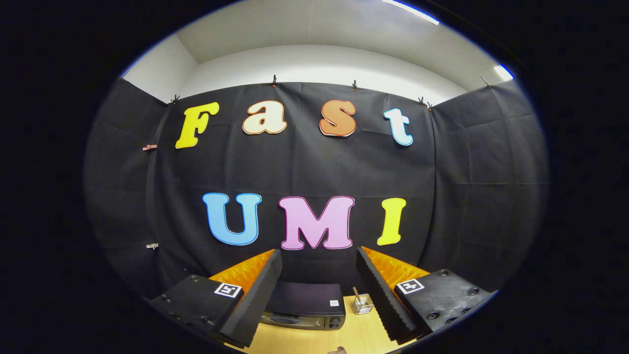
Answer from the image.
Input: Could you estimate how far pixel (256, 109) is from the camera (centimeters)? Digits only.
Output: 71.5
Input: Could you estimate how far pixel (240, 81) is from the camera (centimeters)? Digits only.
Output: 83.6
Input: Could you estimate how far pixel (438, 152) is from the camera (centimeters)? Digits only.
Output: 80.9
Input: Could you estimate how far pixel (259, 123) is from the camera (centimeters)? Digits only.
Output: 71.0
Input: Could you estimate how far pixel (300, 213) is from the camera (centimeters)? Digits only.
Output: 68.7
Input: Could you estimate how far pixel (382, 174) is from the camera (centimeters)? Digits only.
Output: 75.7
